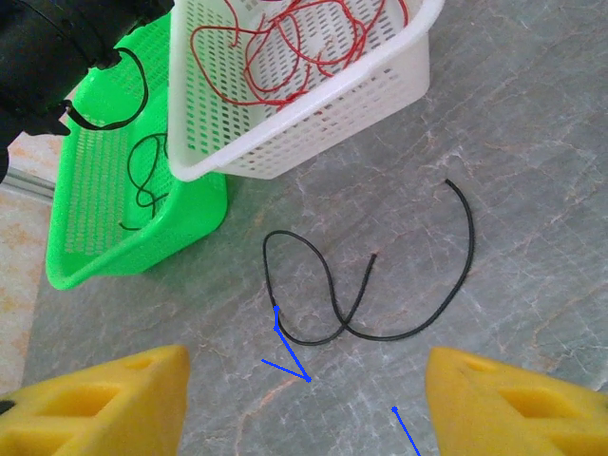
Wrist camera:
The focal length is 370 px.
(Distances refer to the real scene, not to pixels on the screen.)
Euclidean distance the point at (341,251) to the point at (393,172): 8.4 centimetres
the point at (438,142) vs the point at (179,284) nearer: the point at (438,142)
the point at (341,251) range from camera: 33.6 centimetres
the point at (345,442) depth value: 28.3 centimetres
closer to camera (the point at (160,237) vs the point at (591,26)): the point at (591,26)
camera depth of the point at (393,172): 32.9 centimetres
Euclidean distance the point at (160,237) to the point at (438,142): 28.5 centimetres
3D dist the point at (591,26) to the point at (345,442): 36.1 centimetres
